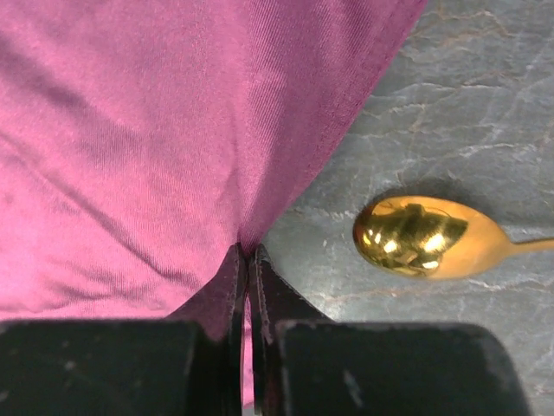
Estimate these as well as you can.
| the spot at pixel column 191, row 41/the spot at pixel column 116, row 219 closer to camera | spot at pixel column 191, row 41 |
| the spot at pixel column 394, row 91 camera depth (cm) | 12.5 |
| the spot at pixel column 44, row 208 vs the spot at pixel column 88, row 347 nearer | spot at pixel column 88, row 347 |
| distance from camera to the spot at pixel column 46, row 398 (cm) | 2.9 |
